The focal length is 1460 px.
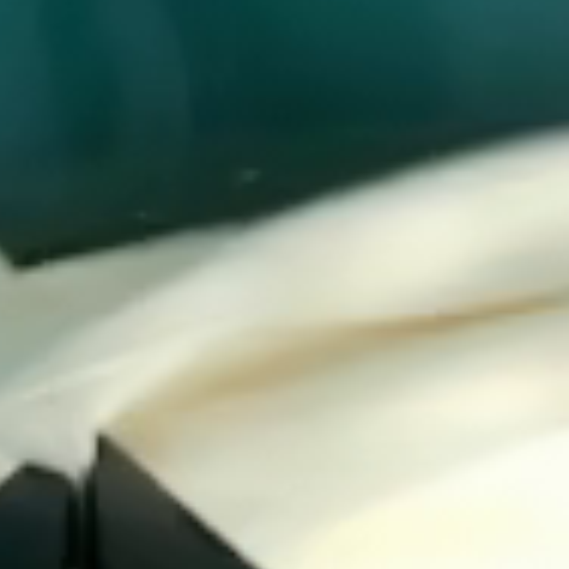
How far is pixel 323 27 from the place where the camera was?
1.045 feet

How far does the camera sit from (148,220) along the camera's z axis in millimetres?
312

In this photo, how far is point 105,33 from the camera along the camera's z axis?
308 millimetres

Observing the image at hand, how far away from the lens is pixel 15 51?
0.303 meters

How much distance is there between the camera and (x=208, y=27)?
31.3cm

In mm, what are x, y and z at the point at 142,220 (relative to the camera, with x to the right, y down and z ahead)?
(-30, -14, 312)

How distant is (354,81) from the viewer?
32.0cm

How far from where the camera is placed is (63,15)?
0.305 metres

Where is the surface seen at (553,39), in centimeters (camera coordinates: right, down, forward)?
(5.9, -5.4, 32.8)

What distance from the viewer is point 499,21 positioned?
326mm

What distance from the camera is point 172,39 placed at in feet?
1.020

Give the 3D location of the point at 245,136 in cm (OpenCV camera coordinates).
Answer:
(-0.8, -3.2, 31.6)
